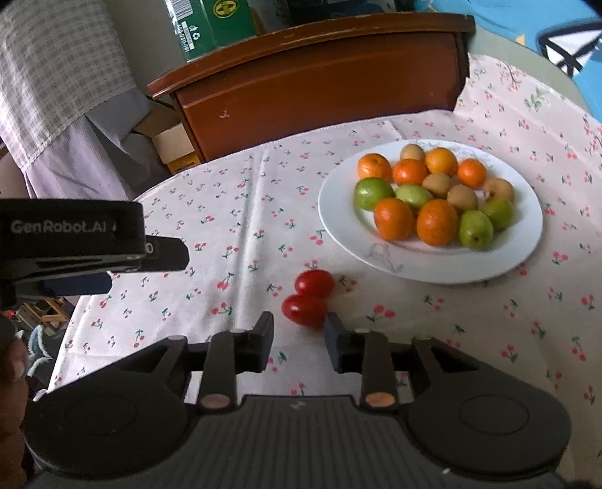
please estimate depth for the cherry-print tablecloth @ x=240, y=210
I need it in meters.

0.293 m, roughly.

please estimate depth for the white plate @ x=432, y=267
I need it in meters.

0.166 m, roughly.

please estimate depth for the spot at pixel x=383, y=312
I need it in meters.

0.166 m, roughly.

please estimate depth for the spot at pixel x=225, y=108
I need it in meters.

0.361 m, roughly.

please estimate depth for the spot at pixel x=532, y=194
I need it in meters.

0.178 m, roughly.

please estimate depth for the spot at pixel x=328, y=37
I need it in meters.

0.277 m, roughly.

